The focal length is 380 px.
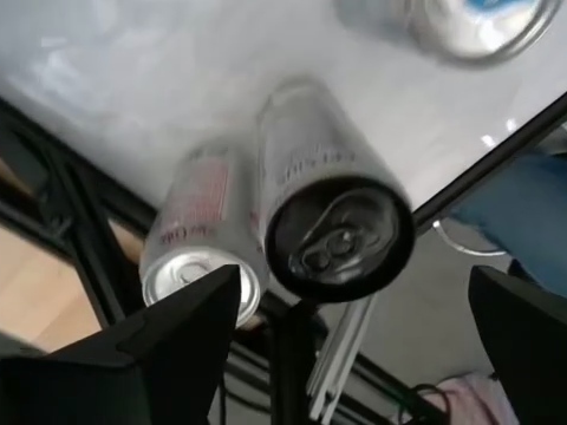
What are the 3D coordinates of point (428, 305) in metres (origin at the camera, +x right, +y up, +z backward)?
(0.390, -0.250, -1.001)

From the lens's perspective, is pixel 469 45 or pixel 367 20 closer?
pixel 469 45

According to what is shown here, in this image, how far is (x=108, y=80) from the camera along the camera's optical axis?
0.25 m

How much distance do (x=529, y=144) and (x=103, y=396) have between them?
0.33m

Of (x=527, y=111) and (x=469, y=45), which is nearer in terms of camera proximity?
(x=469, y=45)

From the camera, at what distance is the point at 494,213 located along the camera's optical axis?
52.0 cm

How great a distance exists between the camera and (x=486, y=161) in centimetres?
29.2

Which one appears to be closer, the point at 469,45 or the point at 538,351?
the point at 538,351

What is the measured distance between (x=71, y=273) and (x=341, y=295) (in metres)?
0.26

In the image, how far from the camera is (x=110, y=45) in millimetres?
238

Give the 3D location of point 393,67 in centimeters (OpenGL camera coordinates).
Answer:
(7.5, 9.7, -25.3)

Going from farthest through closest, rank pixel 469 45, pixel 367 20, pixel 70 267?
pixel 70 267 → pixel 367 20 → pixel 469 45

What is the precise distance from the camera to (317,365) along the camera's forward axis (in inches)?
11.61

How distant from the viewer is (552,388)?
2.70 inches

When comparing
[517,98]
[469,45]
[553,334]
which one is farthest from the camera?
[517,98]

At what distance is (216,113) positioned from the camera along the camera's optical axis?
263 millimetres

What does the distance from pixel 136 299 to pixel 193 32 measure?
0.16 m

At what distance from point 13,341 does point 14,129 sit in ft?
0.74

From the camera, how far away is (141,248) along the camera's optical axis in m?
0.30

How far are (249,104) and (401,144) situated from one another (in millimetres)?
115

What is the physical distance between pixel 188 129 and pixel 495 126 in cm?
22.6

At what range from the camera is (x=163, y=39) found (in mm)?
237

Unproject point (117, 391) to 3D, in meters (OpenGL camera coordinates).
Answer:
(-0.023, -0.025, -0.055)
